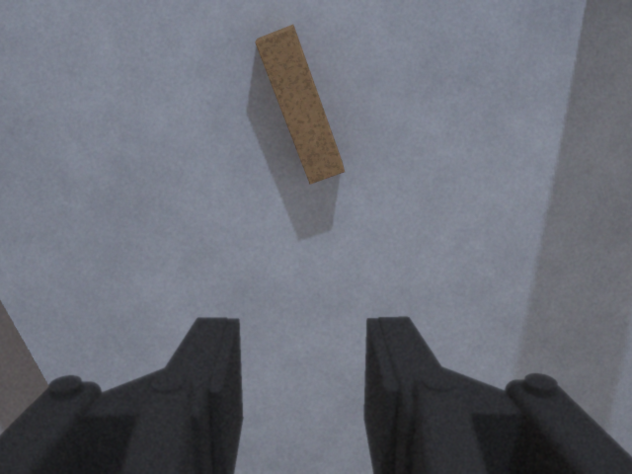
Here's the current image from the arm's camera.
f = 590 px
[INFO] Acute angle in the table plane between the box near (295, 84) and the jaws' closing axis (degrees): 70 deg
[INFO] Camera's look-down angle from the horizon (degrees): 66 deg
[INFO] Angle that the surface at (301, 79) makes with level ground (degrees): 0 deg
